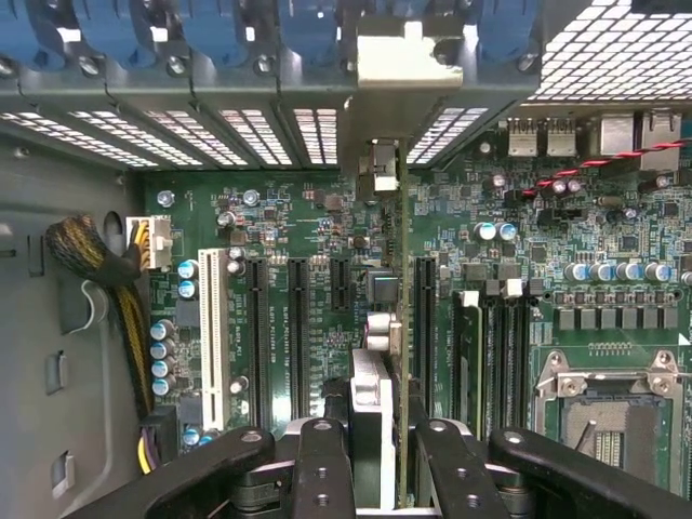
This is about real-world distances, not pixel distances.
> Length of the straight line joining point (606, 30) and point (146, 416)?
23.1 cm.
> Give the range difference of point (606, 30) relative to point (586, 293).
-9.7 cm.
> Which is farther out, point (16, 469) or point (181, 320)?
Point (181, 320).
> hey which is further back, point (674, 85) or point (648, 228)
Point (648, 228).
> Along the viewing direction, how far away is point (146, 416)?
20.1 cm.
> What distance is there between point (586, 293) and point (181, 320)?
20.1 cm.
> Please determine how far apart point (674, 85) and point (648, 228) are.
7.9 cm.
